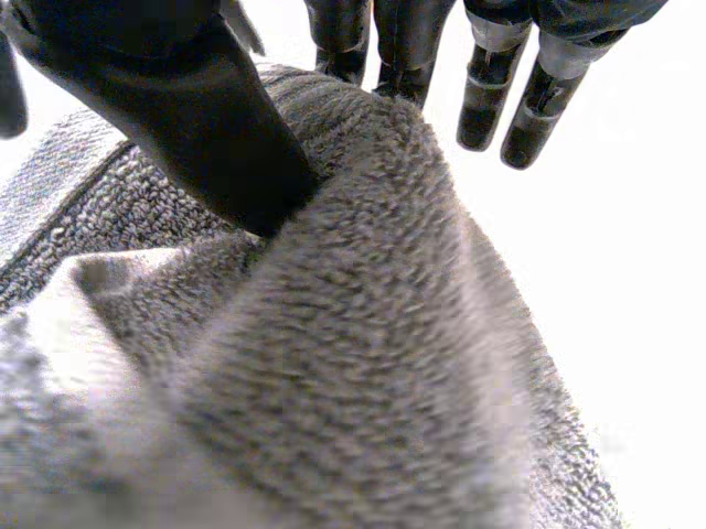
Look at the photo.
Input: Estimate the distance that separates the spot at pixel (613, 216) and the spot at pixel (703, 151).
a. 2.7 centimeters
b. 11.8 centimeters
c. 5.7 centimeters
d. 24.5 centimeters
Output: b
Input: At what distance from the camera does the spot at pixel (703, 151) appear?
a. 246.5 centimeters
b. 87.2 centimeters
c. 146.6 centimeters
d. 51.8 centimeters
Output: d
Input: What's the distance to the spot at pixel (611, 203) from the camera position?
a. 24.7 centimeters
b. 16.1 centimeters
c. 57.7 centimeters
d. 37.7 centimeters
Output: c
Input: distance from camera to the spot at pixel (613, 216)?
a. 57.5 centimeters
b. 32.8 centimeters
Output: a
